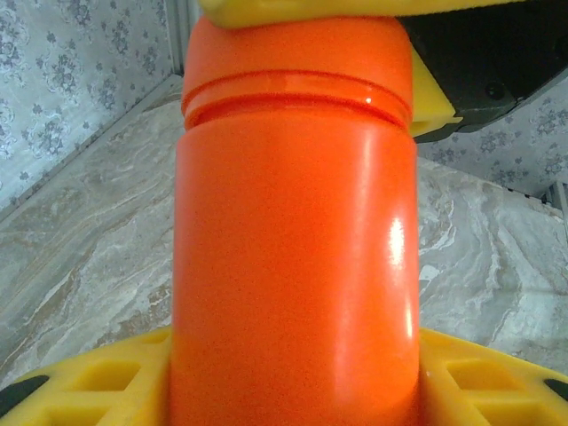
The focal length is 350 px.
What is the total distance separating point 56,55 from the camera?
1.404ft

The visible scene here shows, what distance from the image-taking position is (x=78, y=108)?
1.609 ft

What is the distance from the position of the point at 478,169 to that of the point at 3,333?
74.4 centimetres

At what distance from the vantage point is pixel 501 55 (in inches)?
4.05

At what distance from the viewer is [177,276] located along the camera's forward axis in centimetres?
6.2

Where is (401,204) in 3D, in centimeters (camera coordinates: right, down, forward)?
(2.0, -0.2, 6.1)

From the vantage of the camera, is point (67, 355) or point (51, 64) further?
point (51, 64)

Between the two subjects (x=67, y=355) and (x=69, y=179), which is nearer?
(x=67, y=355)

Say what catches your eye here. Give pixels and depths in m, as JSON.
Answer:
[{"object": "bottle", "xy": [293, 231], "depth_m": 0.053}]

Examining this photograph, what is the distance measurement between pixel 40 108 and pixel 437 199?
56.7 cm

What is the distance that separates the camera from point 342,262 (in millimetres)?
54

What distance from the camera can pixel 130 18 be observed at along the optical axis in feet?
1.730

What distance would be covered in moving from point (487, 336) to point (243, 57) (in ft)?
1.534

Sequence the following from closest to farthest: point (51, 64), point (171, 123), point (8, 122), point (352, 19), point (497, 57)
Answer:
point (352, 19), point (497, 57), point (8, 122), point (51, 64), point (171, 123)

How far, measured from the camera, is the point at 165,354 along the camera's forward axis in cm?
6.8

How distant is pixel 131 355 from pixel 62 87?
506 mm

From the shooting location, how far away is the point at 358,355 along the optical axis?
0.179 feet

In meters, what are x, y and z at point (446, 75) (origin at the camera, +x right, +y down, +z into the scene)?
(0.048, -0.042, 0.105)
